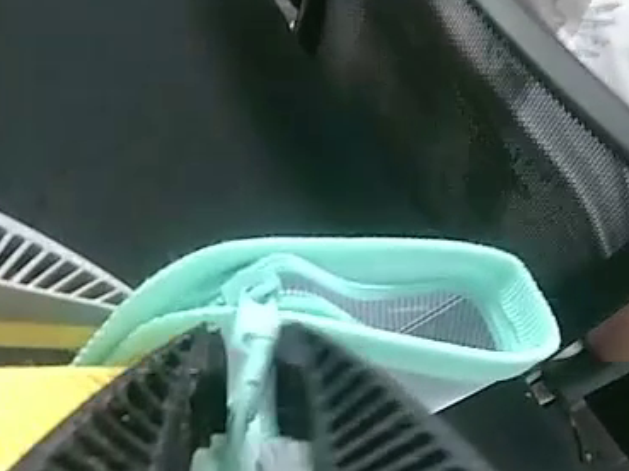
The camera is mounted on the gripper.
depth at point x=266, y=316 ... 14.4 centimetres
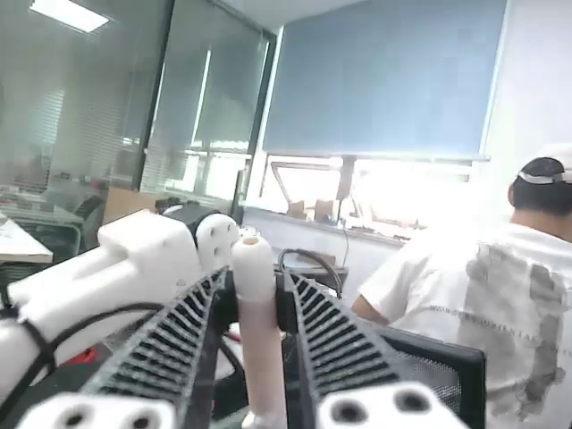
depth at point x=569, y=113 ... 165.6 centimetres
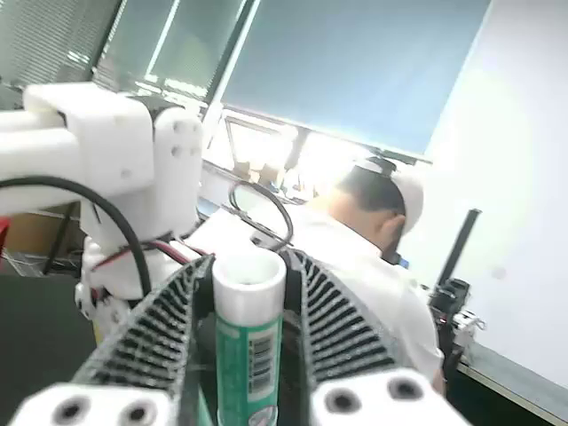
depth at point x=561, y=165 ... 154.6 centimetres
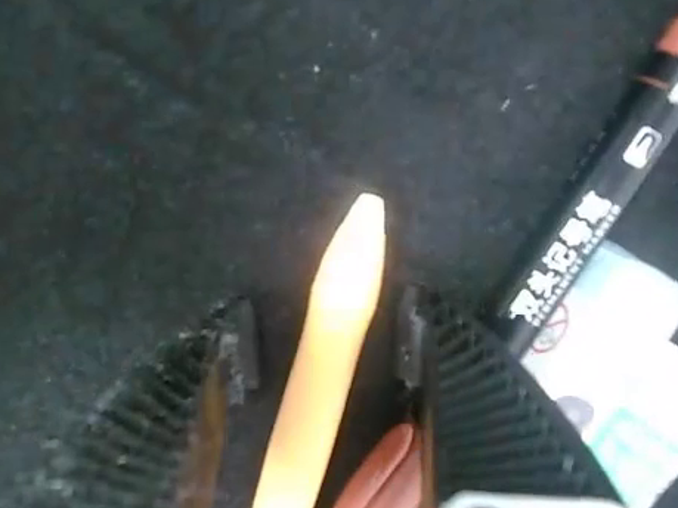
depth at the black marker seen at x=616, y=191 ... 12.5 centimetres
